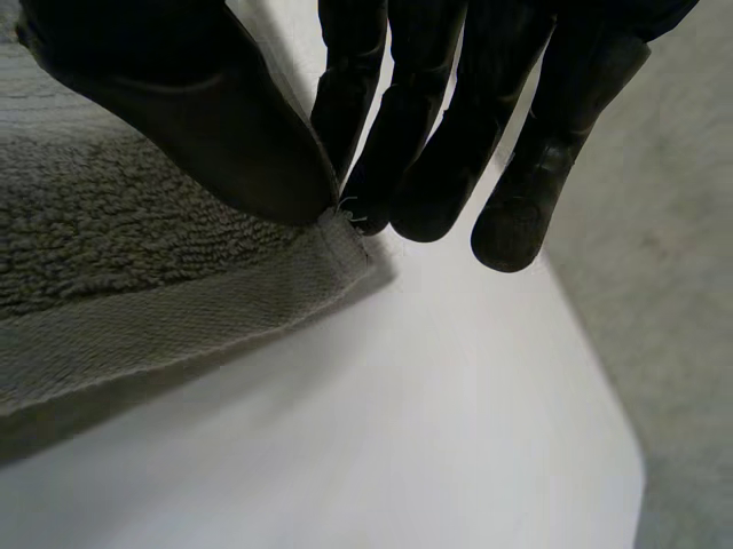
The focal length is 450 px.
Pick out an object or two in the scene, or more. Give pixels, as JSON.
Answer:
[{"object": "towel", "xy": [173, 310]}]

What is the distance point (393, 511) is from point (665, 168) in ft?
1.446

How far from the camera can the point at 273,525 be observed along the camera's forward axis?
0.599 feet

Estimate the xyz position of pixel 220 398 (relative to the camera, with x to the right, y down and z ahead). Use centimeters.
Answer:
(-5.9, 5.3, 18.6)

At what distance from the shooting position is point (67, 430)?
0.147 meters

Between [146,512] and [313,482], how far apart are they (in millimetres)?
72

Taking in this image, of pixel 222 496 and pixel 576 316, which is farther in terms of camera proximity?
pixel 576 316

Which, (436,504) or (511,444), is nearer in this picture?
(436,504)

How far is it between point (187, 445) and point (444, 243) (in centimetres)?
26.2

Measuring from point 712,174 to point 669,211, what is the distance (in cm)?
4.9

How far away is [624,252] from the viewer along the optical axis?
499 millimetres

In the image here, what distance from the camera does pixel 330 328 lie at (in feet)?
0.795

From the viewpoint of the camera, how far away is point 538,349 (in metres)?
0.424

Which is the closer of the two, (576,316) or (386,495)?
(386,495)

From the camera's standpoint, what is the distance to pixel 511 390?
1.163 ft

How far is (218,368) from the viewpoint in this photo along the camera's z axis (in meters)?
0.190

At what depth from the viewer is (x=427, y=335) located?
0.989 ft

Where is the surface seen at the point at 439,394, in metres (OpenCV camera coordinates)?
(0.049, 0.078, 0.287)
